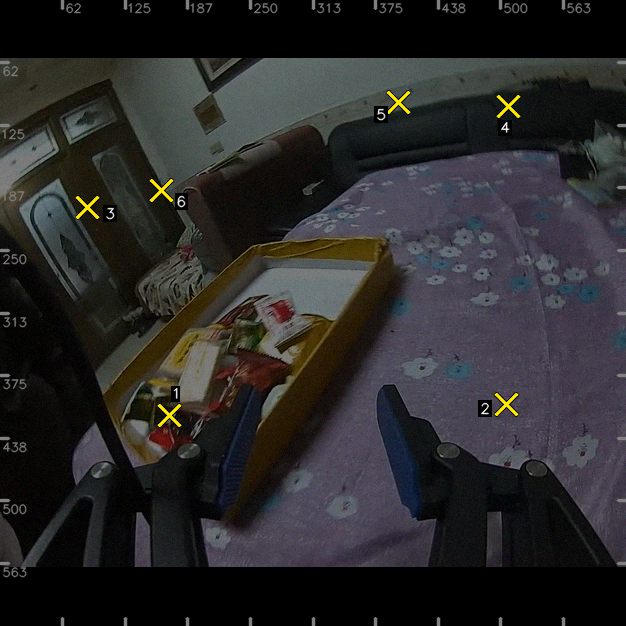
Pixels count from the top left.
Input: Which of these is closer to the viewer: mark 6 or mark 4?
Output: Mark 4.
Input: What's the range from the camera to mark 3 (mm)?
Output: 2279 millimetres.
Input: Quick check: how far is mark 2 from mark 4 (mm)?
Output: 1434 millimetres.
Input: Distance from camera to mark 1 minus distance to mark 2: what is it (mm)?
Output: 106 millimetres.
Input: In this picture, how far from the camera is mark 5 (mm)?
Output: 1378 millimetres.
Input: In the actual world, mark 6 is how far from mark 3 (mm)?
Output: 863 millimetres.
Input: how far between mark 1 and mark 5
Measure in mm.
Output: 1784 millimetres.
